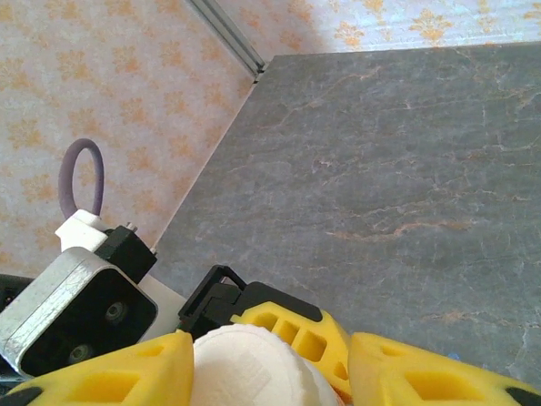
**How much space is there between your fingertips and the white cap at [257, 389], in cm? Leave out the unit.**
1.2

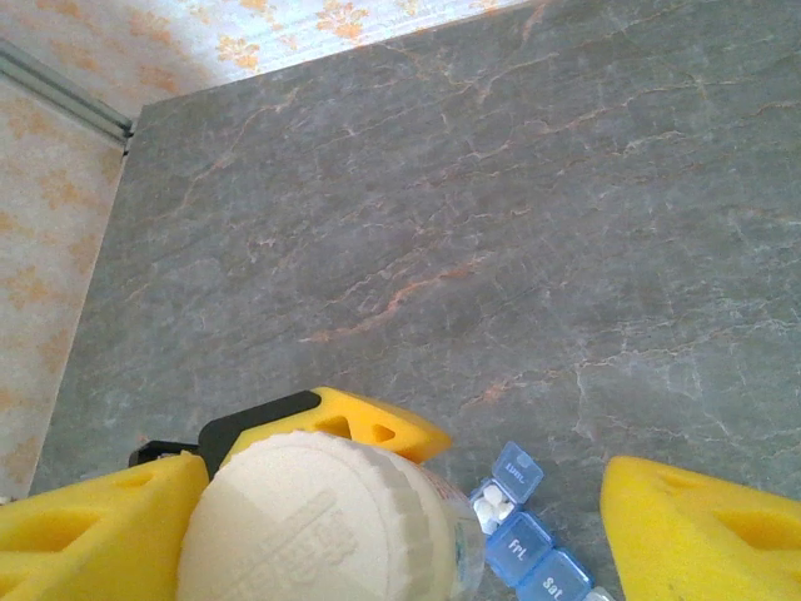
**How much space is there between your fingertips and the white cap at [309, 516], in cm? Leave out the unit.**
2.4

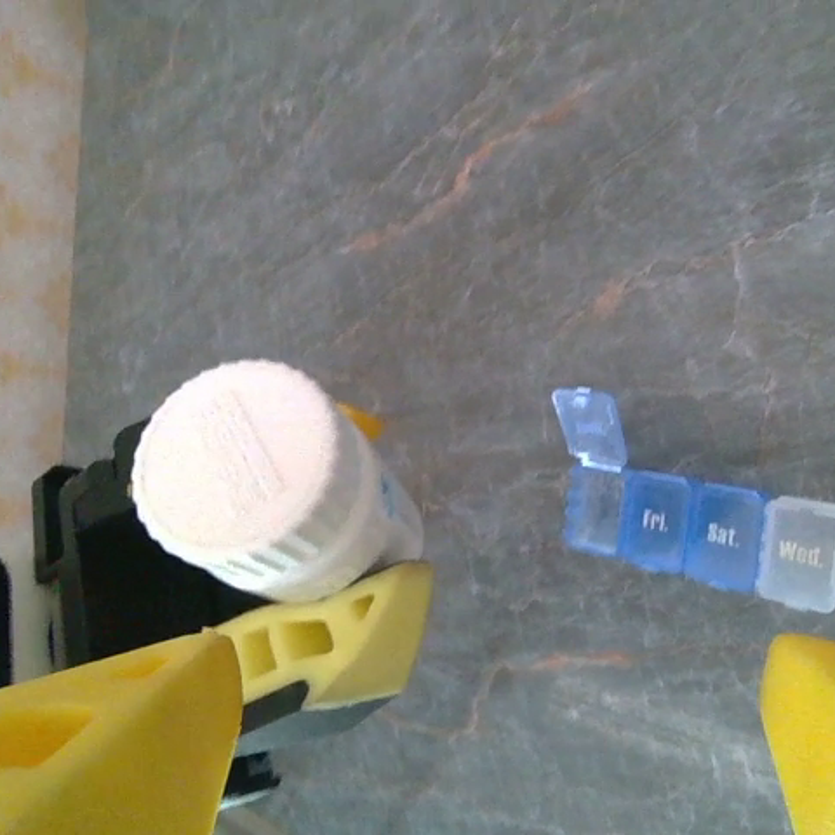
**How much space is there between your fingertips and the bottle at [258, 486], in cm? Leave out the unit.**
5.9

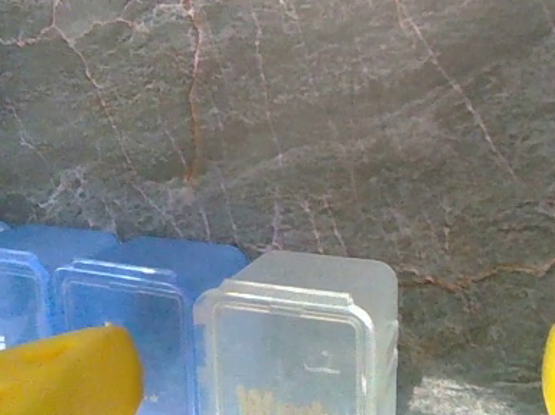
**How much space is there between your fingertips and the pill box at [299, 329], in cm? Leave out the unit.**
1.2

